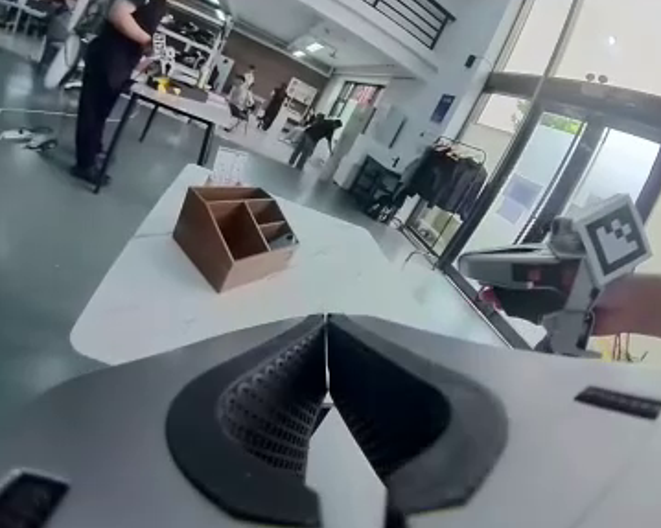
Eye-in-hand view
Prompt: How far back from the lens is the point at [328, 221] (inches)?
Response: Approximately 39.2 in.

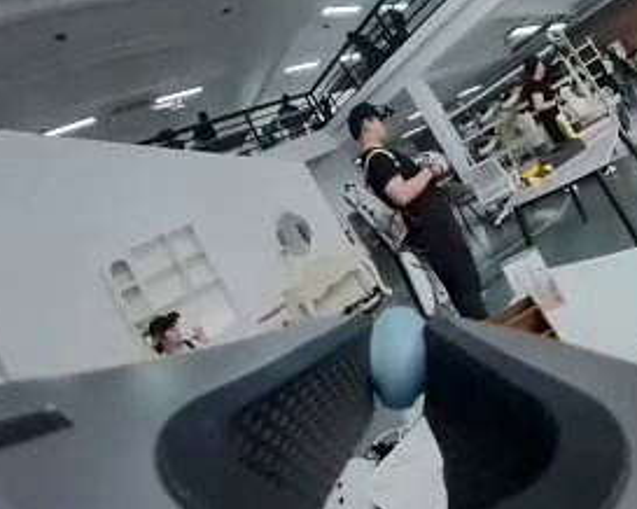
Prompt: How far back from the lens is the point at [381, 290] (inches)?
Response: Approximately 176.9 in.

